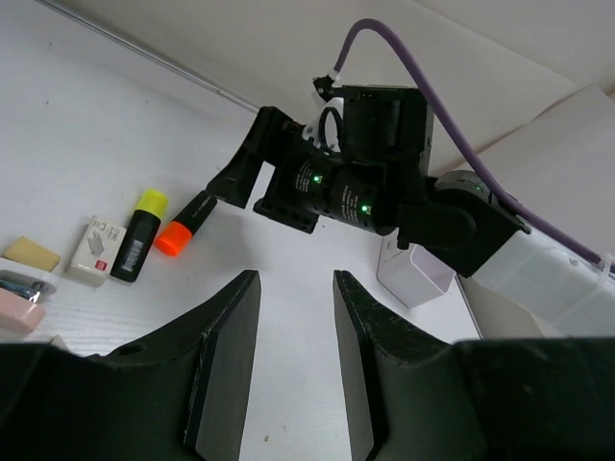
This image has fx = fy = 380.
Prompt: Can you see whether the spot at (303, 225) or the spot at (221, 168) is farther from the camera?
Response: spot at (221, 168)

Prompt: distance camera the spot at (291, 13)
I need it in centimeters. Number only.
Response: 54.2

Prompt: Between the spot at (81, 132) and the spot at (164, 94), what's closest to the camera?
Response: spot at (81, 132)

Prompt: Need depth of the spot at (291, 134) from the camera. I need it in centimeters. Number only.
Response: 35.2

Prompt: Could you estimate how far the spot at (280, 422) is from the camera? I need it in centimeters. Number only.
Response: 37.1

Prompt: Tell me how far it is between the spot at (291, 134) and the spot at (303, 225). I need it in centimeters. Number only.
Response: 9.8

